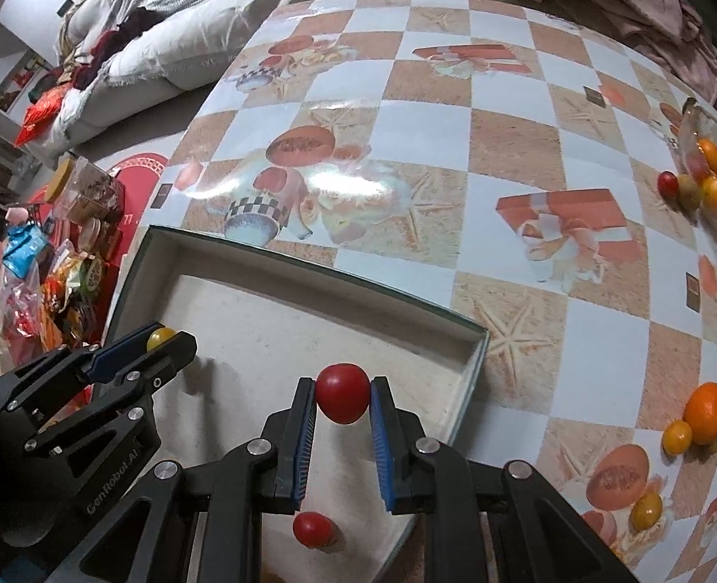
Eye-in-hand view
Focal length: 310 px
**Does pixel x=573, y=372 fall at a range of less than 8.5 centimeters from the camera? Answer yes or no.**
No

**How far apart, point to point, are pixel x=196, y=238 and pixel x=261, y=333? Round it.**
7 centimeters

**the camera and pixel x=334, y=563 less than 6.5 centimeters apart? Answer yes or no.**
No

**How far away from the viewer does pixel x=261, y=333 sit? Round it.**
17 centimeters

